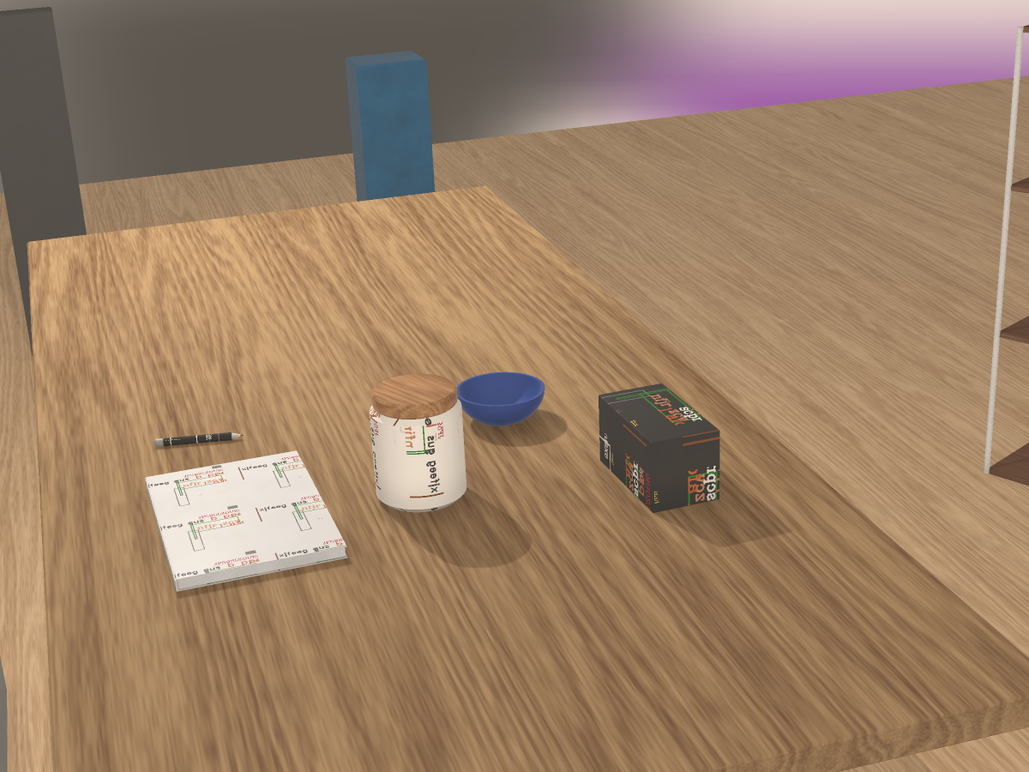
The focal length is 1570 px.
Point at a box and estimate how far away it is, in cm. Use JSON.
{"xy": [659, 447], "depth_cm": 145.7}
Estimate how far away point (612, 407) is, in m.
1.53
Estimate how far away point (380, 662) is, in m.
1.26
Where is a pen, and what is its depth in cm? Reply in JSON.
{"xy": [195, 439], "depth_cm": 167.4}
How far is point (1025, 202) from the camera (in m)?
5.12
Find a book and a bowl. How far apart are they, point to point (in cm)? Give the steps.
Book: at (242, 520), depth ≈ 147.8 cm
Bowl: at (501, 397), depth ≈ 173.1 cm
Difference across the image ≈ 26.7 cm
Depth difference = 173.1 - 147.8 = 25.3 cm
Distance = √(difference across the image² + depth difference²) = √(26.7² + 25.3²) = 36.8 cm
